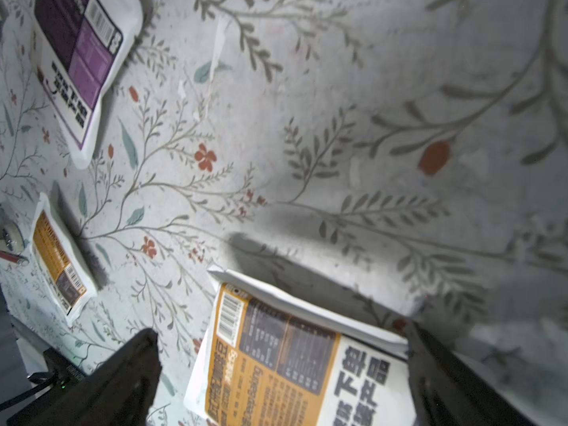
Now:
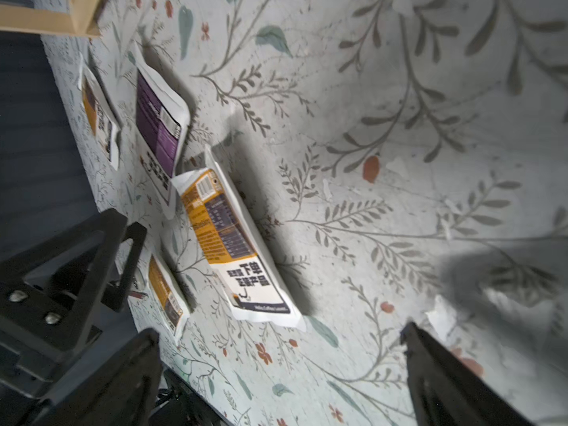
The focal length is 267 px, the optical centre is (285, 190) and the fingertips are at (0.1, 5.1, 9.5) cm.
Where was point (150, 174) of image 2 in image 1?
[54, 98]
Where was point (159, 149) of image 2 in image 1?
[77, 63]
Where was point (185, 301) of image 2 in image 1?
[90, 276]
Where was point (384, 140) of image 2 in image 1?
[467, 123]
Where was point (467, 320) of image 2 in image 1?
[509, 353]
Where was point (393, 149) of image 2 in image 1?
[479, 137]
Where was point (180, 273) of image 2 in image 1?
[86, 240]
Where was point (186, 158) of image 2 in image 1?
[122, 87]
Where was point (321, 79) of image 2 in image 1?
[392, 14]
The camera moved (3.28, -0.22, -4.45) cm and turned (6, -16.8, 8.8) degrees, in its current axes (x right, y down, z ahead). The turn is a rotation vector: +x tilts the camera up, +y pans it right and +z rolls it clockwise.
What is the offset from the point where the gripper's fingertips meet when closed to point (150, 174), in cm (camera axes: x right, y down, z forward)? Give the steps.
Same point in image 1: (54, 98)
Lens distortion: small
Without the rotation = (54, 98) rotated by (-6, 16.8, -8.8) degrees = (162, 165)
Parallax in x = 162 - 150 = 12 px
Pixels from centre = 162 - 285 = -123 px
Depth = (focal length * move right - pixels from centre * move ahead) / parallax = (267 * 3.28 - (-123) * (-4.45)) / 12 = (875.76 - 547.35) / 12 = 328.41 / 12 = 27.4 cm
Right of the camera = (x - centre x) * depth / focal length = (150 - 285) * 27.4 / 267 = -13.9 cm
Down from the camera = (y - centre y) * depth / focal length = (174 - 190) * 27.4 / 267 = -1.6 cm
Offset = (right, down, depth) - fingertips = (-13.9, -1.6, 27.4) - (0.1, 5.1, 9.5) = (-14.0, -6.7, 17.9) cm
Would the fingertips close on that exact spot? no
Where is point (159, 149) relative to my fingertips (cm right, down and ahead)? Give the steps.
Same point in image 1: (77, 63)
Lens distortion: small
Without the rotation = (77, 63) rotated by (-6, 16.8, -8.8) degrees = (175, 134)
Parallax in x = 175 - 159 = 16 px
Pixels from centre = 175 - 285 = -110 px
Depth = (focal length * move right - pixels from centre * move ahead) / parallax = (267 * 3.28 - (-110) * (-4.45)) / 16 = (875.76 - 489.5) / 16 = 386.26 / 16 = 24.1 cm
Right of the camera ~ -11.3 cm
Down from the camera ~ -3.5 cm
Offset = (right, down, depth) - fingertips = (-11.3, -3.5, 24.1) - (0.1, 5.1, 9.5) = (-11.4, -8.6, 14.6) cm
Would the fingertips close on that exact spot? no
